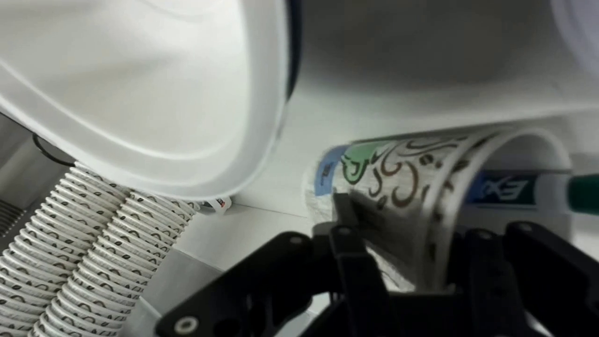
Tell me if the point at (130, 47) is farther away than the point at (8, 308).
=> no
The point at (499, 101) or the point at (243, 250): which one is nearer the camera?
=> the point at (499, 101)
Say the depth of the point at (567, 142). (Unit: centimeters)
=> about 15.3 centimetres
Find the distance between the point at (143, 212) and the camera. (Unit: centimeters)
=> about 43.8 centimetres
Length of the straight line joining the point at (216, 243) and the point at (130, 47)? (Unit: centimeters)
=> about 44.7 centimetres
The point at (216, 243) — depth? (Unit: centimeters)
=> about 55.0 centimetres
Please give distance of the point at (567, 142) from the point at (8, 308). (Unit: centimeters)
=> about 53.3 centimetres
